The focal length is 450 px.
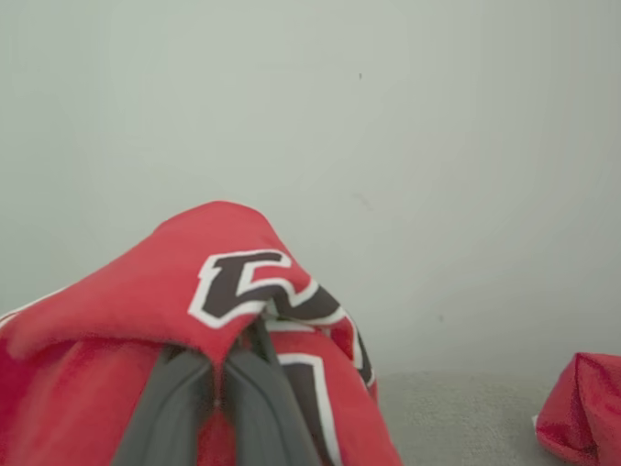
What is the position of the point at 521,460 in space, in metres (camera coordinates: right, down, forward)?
(0.157, 0.172, 0.355)

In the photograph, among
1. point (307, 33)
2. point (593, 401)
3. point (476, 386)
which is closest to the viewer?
point (593, 401)

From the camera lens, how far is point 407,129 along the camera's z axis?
60.1 centimetres

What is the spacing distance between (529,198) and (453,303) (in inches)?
6.87

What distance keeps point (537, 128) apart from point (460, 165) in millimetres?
92

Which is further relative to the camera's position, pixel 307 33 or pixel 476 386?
pixel 307 33

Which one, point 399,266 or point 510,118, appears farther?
point 399,266

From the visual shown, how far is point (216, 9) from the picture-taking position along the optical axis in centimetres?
55.3

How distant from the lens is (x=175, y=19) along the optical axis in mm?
558

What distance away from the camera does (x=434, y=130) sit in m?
0.60

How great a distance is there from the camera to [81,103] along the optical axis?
601mm

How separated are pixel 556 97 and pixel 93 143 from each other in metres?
0.60

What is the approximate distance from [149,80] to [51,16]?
0.505 ft

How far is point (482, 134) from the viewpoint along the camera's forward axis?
599 mm

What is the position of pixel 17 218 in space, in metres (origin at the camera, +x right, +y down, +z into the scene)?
(-0.483, -0.027, 0.674)

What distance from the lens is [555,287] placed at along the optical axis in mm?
677

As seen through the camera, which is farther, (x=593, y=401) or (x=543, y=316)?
(x=543, y=316)

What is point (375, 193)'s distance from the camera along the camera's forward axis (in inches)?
25.00

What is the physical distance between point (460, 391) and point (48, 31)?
0.66 meters

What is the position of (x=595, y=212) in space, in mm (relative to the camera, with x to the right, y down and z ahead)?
(355, -25, 631)

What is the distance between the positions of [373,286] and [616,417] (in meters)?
0.40

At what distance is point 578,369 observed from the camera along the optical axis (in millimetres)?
325

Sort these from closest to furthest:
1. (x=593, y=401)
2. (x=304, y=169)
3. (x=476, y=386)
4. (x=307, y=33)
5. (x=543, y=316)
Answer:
(x=593, y=401), (x=476, y=386), (x=307, y=33), (x=304, y=169), (x=543, y=316)
